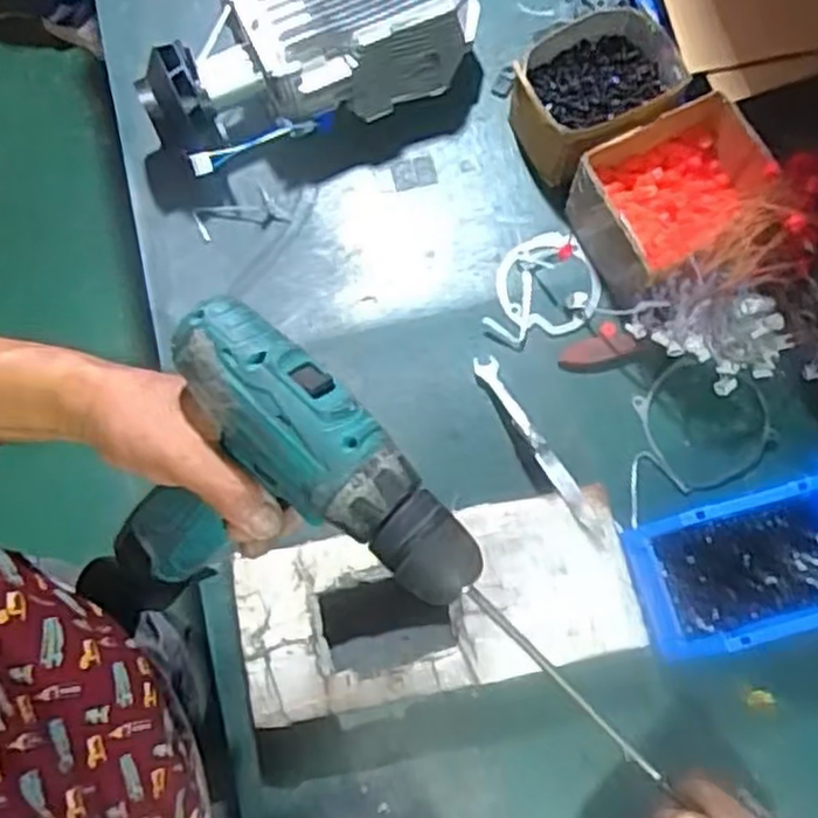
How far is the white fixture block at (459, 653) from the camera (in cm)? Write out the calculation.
Endpoints: (241, 648), (628, 564)
Physical size ≈ 34.3 cm
Size in the image = √((628 - 241)² + (648 - 564)²) = 396 px
Focal length ≈ 830 px
Distance from the camera = focal length × physical size / size in the image = 830 × 34.3 / 396 = 71.9 cm
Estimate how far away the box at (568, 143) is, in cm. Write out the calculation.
Endpoints: (516, 141), (667, 32)
Physical size ≈ 18.4 cm
Size in the image = √((667 - 516)² + (141 - 32)²) = 186 px
Distance from the camera = focal length × physical size / size in the image = 830 × 18.4 / 186 = 82.1 cm
